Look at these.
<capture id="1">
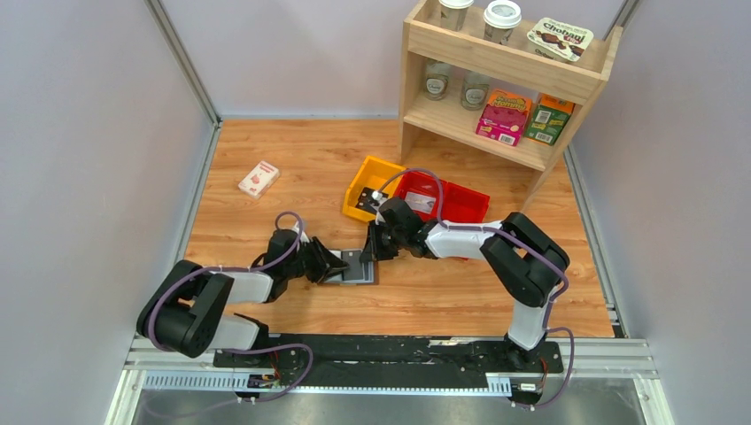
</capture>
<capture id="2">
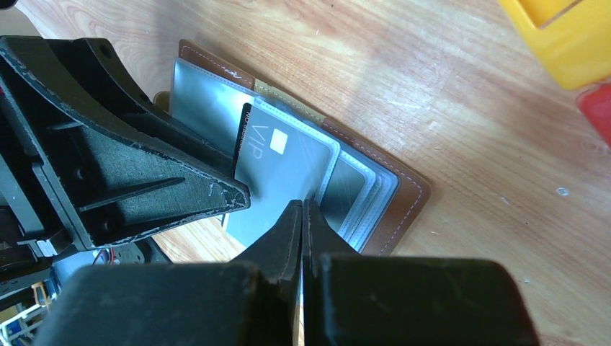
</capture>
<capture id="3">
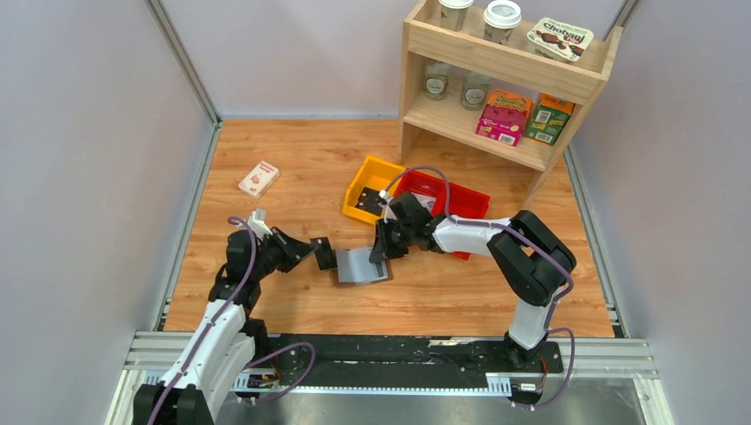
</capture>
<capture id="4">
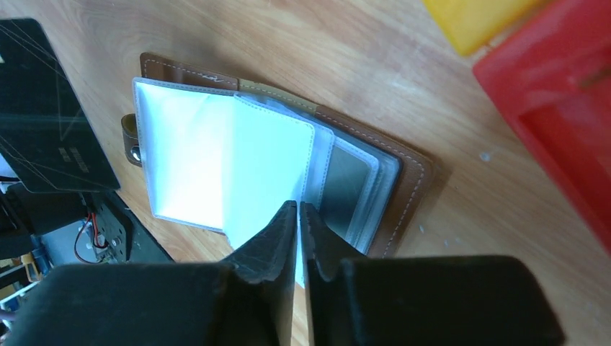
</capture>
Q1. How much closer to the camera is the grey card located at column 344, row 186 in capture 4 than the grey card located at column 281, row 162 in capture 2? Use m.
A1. 0.024 meters

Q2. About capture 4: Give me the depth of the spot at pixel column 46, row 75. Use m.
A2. about 0.132 meters

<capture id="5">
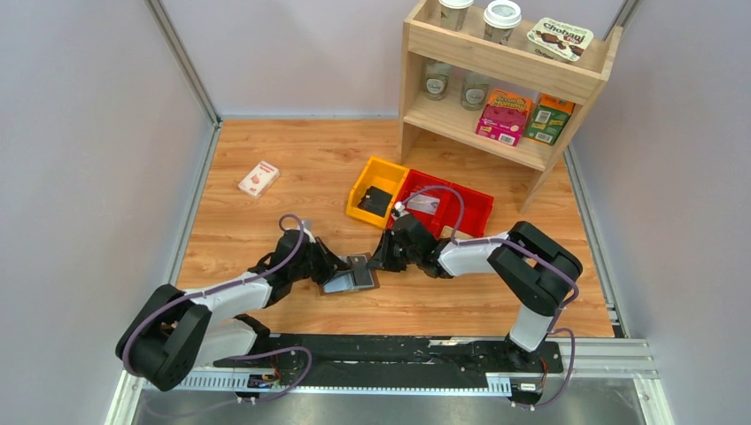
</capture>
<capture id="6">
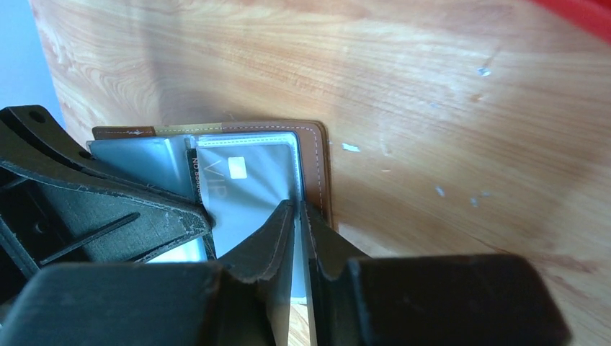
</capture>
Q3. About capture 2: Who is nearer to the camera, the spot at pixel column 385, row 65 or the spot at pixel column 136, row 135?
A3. the spot at pixel column 385, row 65

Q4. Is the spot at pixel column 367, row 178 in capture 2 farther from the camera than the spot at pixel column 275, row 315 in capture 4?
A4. yes

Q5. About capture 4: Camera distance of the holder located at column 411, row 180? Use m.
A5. about 0.123 meters

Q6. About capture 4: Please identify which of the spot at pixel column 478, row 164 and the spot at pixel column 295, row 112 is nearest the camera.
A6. the spot at pixel column 478, row 164

